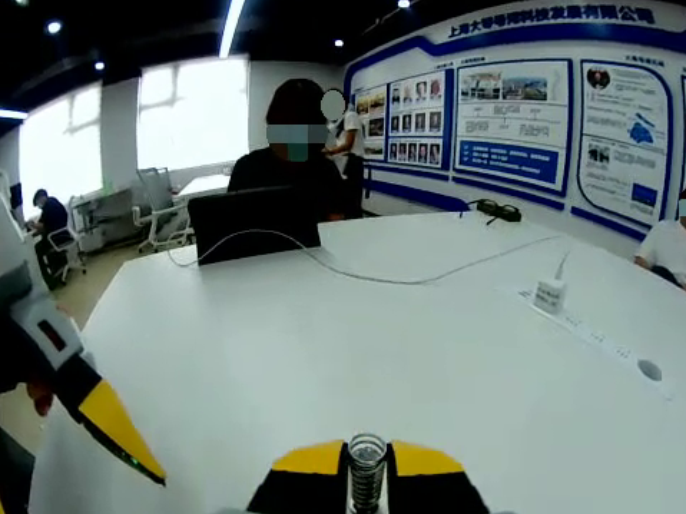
<question>Which object lies further away from the lens, point 343,59 or the spring at pixel 364,473?</question>
<answer>point 343,59</answer>
<question>I want to know how far point 503,161 is from the camera. Use m.</question>
<answer>about 2.133 meters</answer>
<question>Depth reading at point 128,299 in m?</question>
<answer>about 0.372 meters</answer>
<question>Of point 536,236 and point 254,76, which sits deeper in the scene?</question>
<answer>point 254,76</answer>
<question>What's the depth to point 331,314 in m?</question>
<answer>about 0.327 meters</answer>
<question>For this image, determine the depth of point 560,494. Use m.</question>
<answer>about 0.104 meters</answer>
<question>How far apart, point to point, are the spring at pixel 364,473 and point 254,76 in m?</question>
<answer>about 4.984 meters</answer>
